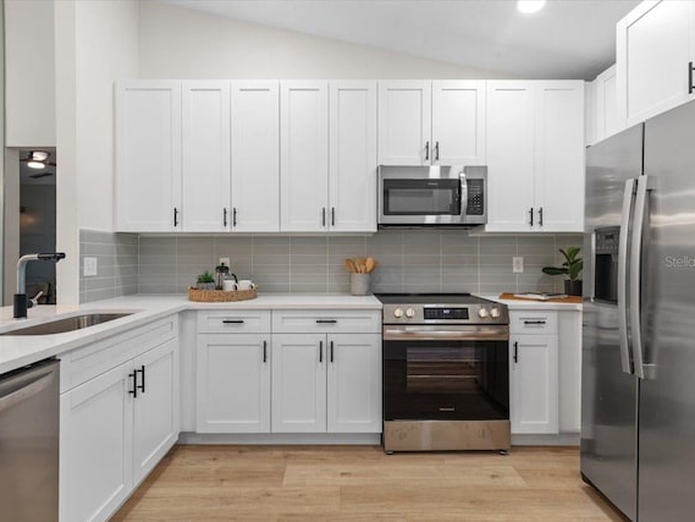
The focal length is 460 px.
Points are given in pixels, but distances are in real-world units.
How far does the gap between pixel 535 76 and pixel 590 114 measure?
1.78ft

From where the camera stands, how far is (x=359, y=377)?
2.91 metres

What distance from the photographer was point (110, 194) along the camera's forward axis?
3.06 m

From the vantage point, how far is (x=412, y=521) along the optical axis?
7.04 ft

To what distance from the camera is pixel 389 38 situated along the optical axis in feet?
11.0

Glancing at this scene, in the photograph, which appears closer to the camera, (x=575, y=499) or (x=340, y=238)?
(x=575, y=499)

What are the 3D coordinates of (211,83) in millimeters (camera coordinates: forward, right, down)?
(3126, -927, -1210)

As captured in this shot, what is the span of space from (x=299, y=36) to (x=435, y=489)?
322cm

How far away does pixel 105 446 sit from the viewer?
1.89 m

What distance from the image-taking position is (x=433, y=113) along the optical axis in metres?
3.19

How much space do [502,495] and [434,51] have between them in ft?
9.65

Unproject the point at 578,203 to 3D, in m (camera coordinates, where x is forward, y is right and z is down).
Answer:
(3.22, 1.59, -0.40)

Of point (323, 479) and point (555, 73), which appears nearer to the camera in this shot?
point (323, 479)

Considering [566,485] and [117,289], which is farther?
[117,289]

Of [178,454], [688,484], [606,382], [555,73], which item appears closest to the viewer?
[688,484]

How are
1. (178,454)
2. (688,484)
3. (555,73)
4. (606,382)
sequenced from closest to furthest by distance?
(688,484) → (606,382) → (178,454) → (555,73)

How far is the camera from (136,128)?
10.2 ft

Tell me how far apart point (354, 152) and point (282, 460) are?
2.03 metres

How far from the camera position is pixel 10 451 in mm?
1311

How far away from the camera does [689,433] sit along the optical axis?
5.64 feet

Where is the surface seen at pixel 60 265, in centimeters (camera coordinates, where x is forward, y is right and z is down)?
(264, -167, 3)

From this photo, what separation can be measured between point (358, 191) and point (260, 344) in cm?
121

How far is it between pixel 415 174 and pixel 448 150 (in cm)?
32
